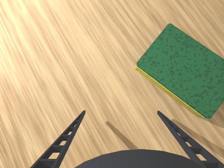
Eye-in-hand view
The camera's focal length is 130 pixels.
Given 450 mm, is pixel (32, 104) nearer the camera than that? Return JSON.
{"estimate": true}
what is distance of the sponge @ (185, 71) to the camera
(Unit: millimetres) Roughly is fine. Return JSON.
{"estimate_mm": 169}
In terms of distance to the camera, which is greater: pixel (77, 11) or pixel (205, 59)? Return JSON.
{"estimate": "pixel (77, 11)"}
